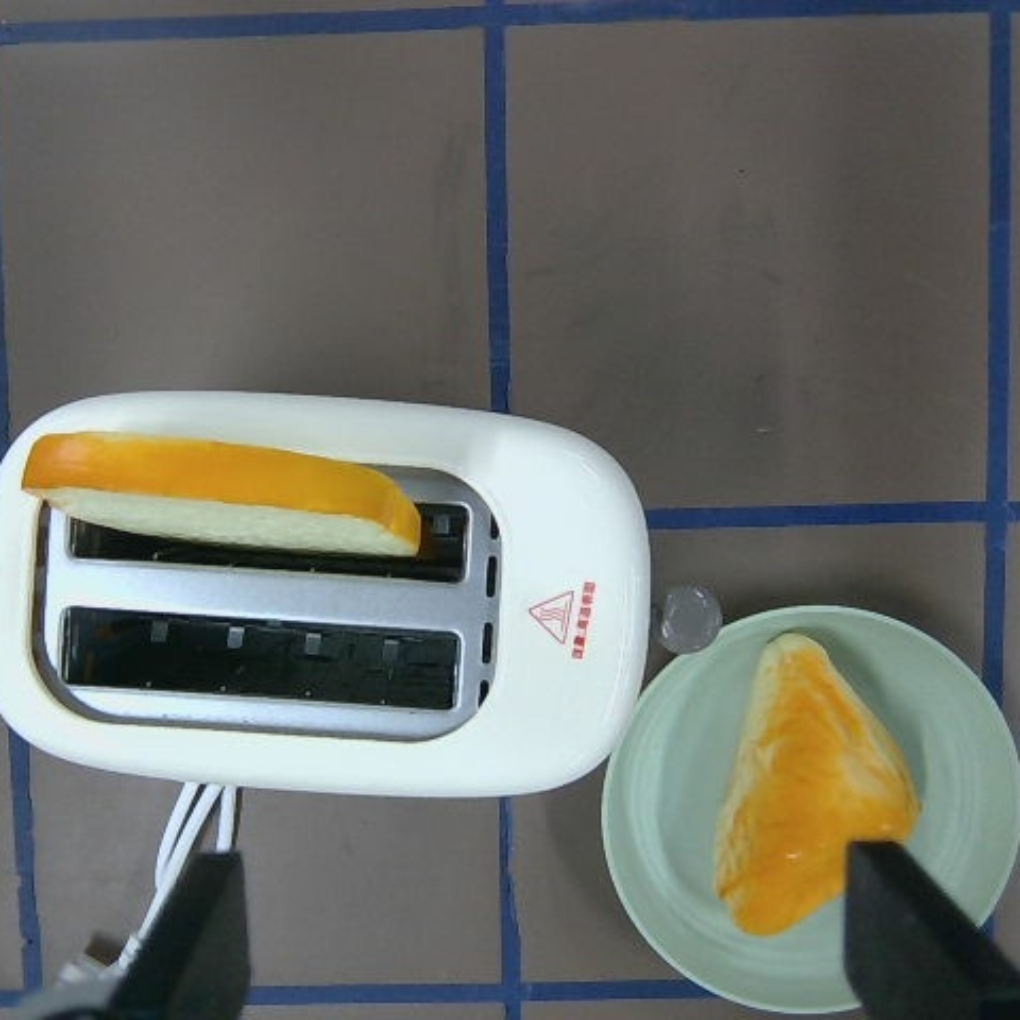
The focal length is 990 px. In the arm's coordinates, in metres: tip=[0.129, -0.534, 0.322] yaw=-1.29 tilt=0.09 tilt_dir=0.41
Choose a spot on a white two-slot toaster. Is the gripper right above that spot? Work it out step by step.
White two-slot toaster: at (472, 668)
Going straight down, the gripper lands at: (510, 679)
Offset right in the picture: about -0.012 m
Offset up in the picture: about 0.003 m
Picture right, in the arm's axes = (cos(yaw), sin(yaw)) = (cos(-1.29), sin(-1.29)) = (0.277, -0.961)
Picture up, in the arm's axes = (-sin(yaw), cos(yaw)) = (0.961, 0.277)
Move = offset right * picture right + offset up * picture up = -0.012 * (0.277, -0.961) + 0.003 * (0.961, 0.277) = (0.000, 0.012) m
New position = tip + move = (0.129, -0.534) + (0.000, 0.012) = (0.129, -0.522) m
Length of the move = sqrt(0.000^2 + 0.012^2) = 0.012 m
Lined up (within 0.02 m)? 0.012 < 0.02, so yes
